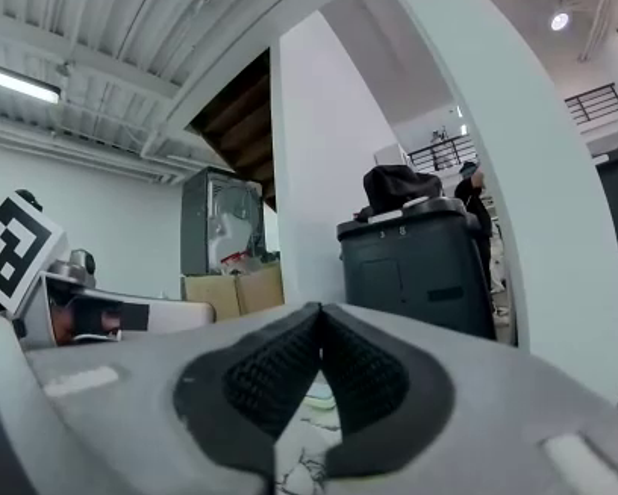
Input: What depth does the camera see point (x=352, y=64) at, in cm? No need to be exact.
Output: 223 cm.
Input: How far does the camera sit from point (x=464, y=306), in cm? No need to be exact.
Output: 69 cm.
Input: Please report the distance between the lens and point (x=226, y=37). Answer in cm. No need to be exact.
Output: 106 cm.
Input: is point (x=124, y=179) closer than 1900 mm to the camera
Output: No.
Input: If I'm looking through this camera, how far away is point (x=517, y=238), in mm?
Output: 350 mm.
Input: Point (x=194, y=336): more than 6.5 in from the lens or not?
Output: No.
